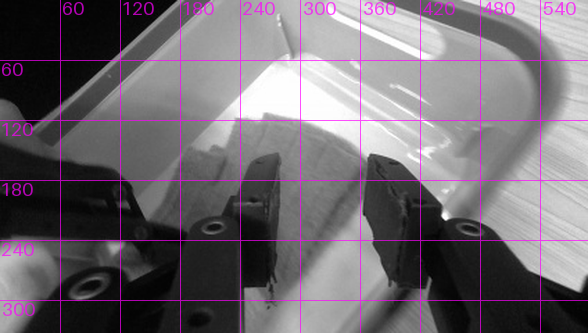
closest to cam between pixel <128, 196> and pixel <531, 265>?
Pixel <128, 196>
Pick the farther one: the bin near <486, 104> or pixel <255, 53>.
Pixel <255, 53>
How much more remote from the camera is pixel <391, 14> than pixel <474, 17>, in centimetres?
3.2 centimeters
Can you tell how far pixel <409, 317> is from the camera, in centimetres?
16.6 centimeters
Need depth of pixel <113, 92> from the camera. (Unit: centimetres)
18.1 centimeters
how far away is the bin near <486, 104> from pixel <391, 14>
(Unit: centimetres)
6.7 centimeters
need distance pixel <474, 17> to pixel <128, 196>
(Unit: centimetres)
16.7 centimeters
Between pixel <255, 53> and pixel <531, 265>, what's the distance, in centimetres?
22.9 centimeters
